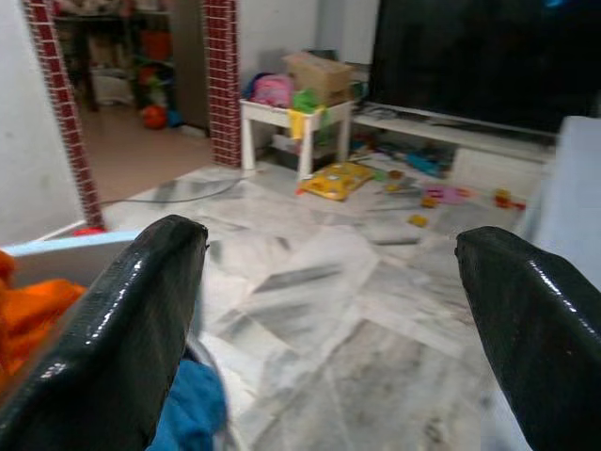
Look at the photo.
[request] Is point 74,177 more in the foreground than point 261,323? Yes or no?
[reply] no
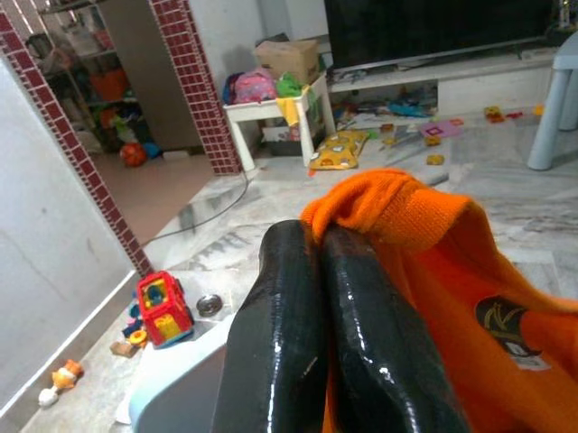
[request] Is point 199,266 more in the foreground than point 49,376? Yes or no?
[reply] no
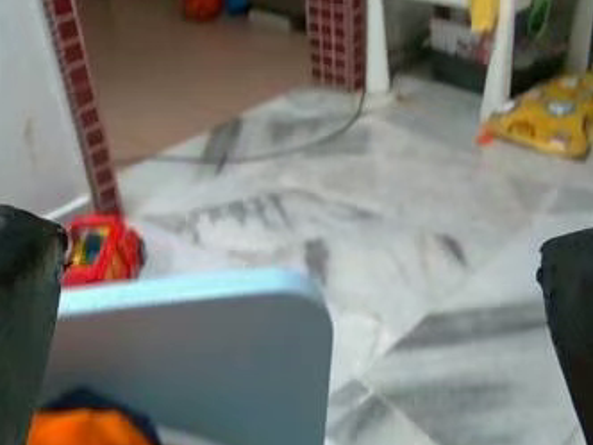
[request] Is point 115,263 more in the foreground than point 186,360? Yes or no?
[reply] no
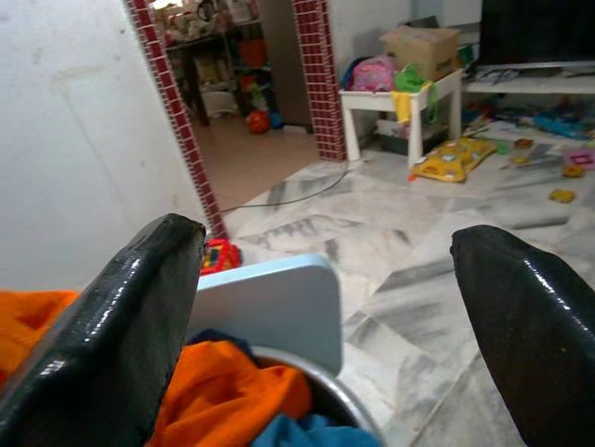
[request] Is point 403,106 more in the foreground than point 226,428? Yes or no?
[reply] no
